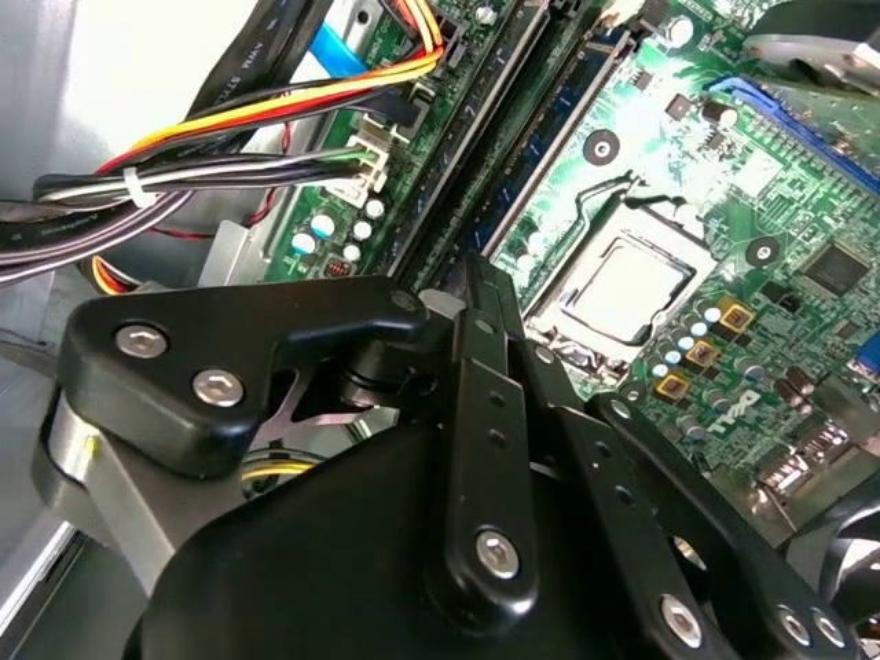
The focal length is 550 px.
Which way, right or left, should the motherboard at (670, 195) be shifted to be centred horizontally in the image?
Left
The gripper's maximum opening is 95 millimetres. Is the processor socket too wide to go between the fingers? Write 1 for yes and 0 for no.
0
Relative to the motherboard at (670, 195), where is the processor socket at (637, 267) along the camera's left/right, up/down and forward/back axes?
Left: 8 millimetres / down: 24 millimetres / forward: 9 millimetres
